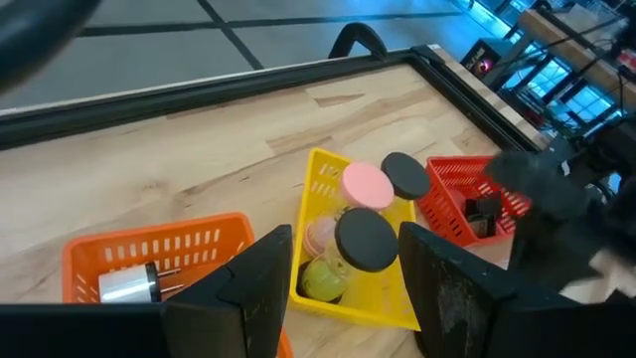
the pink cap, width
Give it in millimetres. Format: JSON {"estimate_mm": 45}
